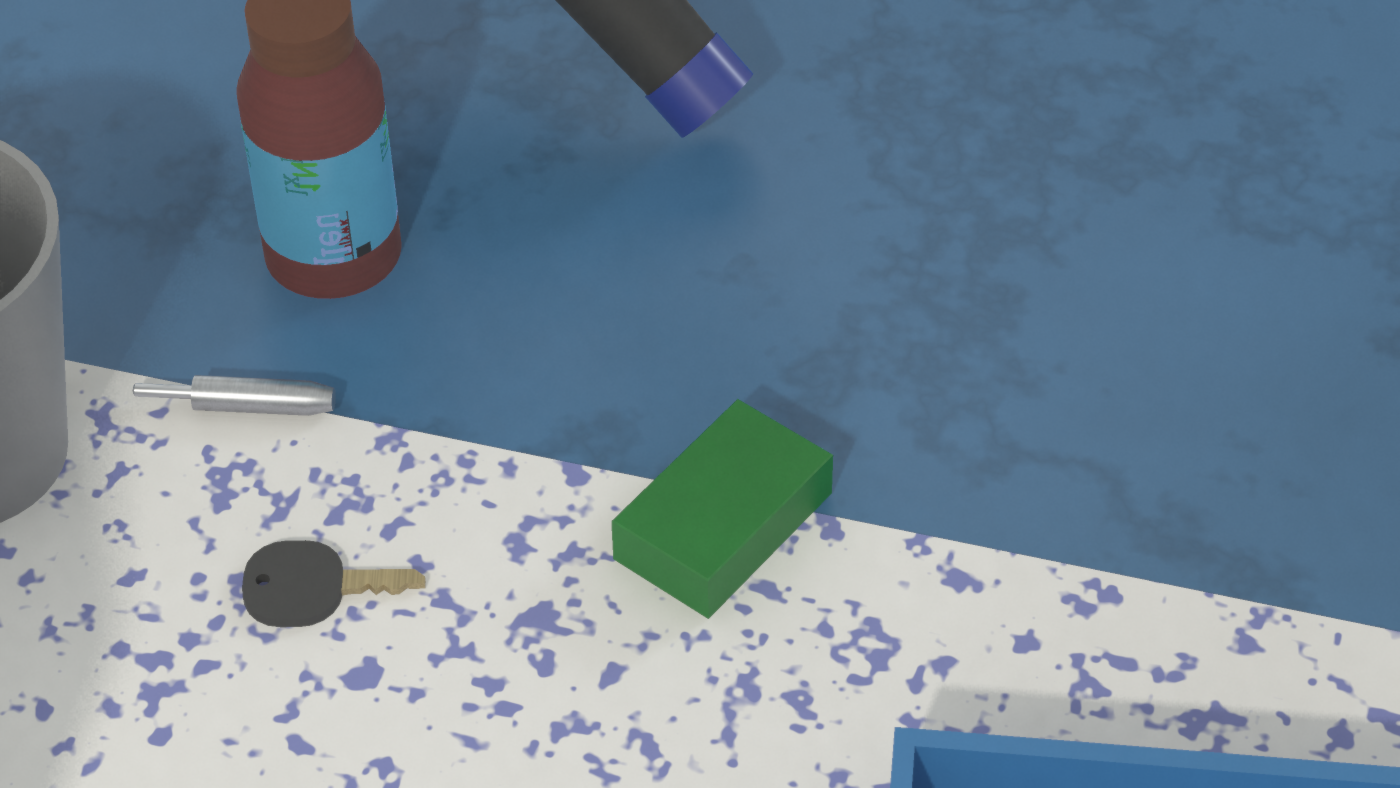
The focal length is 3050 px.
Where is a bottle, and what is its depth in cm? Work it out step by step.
Position in the image: (317, 149)
Edge pixels: (246, 154), (388, 137)
Size in pixels = √((388 - 246)² + (154 - 137)²) = 143 px
Actual size ≈ 4.1 cm
Distance from the camera = focal length × actual size / size in pixels = 3050 × 4.1 / 143 = 87.4 cm
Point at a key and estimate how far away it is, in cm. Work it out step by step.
Position in the image: (310, 583)
Edge pixels: (242, 583), (425, 583)
Size in pixels = 425 - 242 = 183 px
Actual size ≈ 5.1 cm
Distance from the camera = focal length × actual size / size in pixels = 3050 × 5.1 / 183 = 85.0 cm
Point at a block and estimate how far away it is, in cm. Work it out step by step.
Position in the image: (722, 508)
Edge pixels: (648, 581), (796, 433)
Size in pixels = √((796 - 648)² + (581 - 433)²) = 209 px
Actual size ≈ 6.0 cm
Distance from the camera = focal length × actual size / size in pixels = 3050 × 6.0 / 209 = 87.6 cm
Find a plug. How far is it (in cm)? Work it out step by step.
Position in the image: (247, 395)
Edge pixels: (133, 389), (335, 399)
Size in pixels = √((335 - 133)² + (399 - 389)²) = 202 px
Actual size ≈ 6.0 cm
Distance from the camera = focal length × actual size / size in pixels = 3050 × 6.0 / 202 = 90.6 cm
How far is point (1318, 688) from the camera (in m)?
0.825
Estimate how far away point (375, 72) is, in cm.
88.4
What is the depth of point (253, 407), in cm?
88.7
